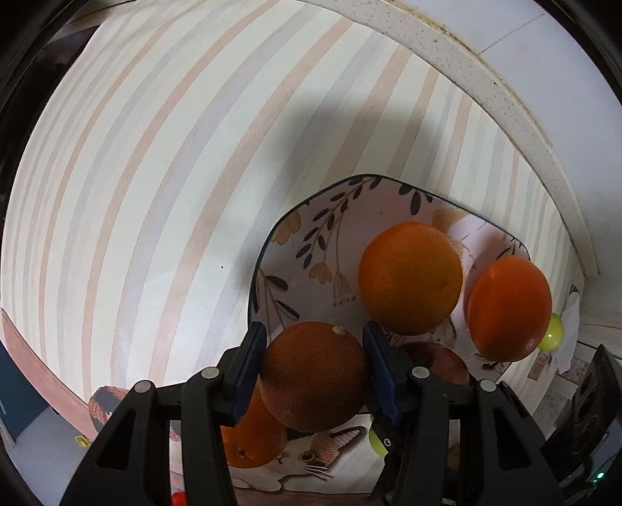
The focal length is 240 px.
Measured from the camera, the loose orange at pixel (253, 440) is 115 millimetres away.
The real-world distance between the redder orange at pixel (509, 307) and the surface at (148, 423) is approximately 192 millimetres.
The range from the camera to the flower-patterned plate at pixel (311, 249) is 141 millimetres.
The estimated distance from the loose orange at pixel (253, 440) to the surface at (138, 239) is 152 millimetres.
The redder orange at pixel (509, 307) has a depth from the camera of 115 millimetres.
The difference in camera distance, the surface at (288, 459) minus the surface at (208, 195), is 30 millimetres.
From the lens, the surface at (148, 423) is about 46 millimetres away.
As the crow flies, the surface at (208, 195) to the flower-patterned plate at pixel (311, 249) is 75 millimetres.
